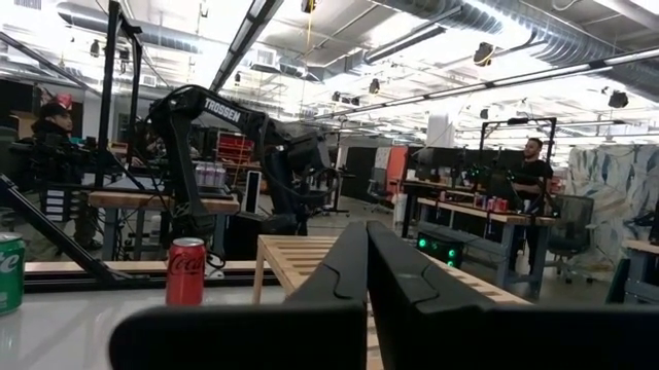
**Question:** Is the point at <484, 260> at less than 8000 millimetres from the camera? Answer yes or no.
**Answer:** Yes.

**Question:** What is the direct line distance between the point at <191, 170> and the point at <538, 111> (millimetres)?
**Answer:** Approximately 5216 millimetres.

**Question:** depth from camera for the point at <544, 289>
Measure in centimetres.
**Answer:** Approximately 349.1 centimetres.

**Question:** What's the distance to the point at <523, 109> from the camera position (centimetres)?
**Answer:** Approximately 470.5 centimetres.

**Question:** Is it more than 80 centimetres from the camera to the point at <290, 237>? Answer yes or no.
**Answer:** No.

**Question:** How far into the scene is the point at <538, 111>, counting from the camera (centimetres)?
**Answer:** Approximately 467.9 centimetres.

